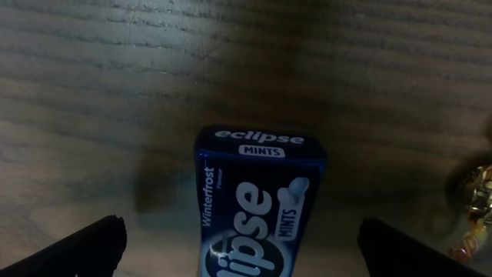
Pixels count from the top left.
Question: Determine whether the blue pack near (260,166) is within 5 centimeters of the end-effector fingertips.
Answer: yes

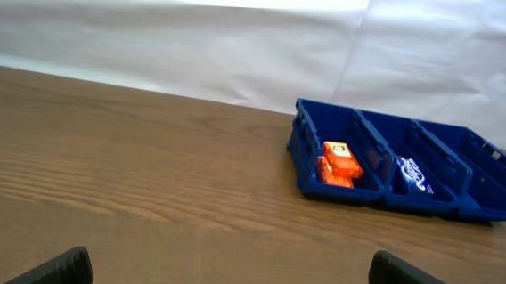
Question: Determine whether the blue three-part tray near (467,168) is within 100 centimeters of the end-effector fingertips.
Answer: yes

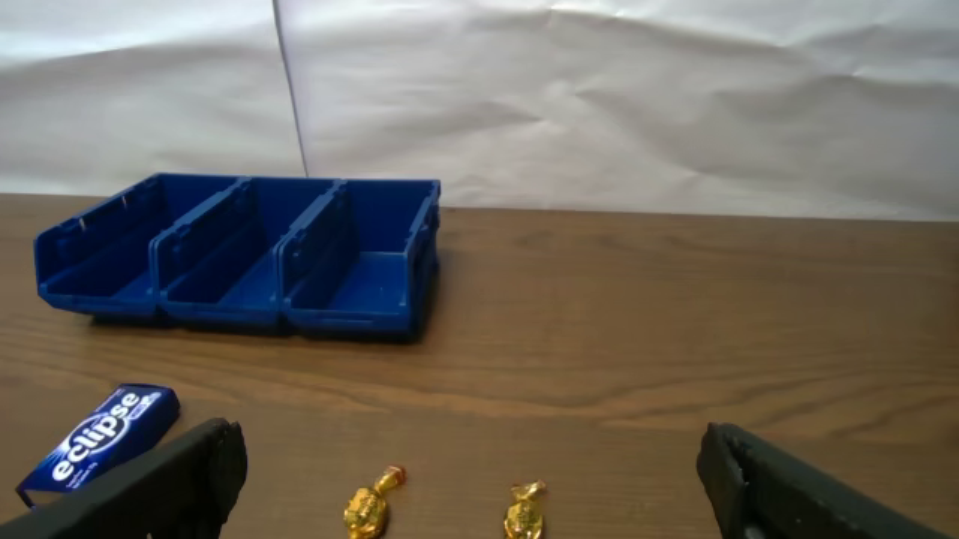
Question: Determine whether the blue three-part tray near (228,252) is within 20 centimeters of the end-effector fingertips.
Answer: no

